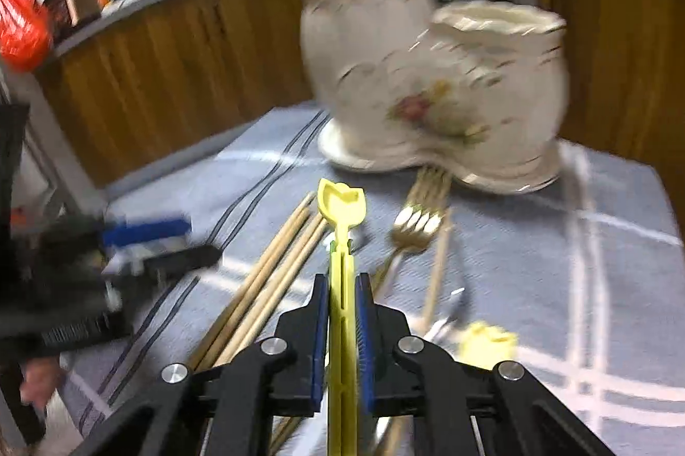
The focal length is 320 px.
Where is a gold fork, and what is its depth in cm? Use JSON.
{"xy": [416, 226], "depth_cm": 19.7}
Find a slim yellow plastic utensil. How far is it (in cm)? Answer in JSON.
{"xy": [341, 203], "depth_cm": 15.5}
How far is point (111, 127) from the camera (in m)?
1.071
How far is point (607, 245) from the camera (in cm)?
15.3
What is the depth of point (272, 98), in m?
1.307
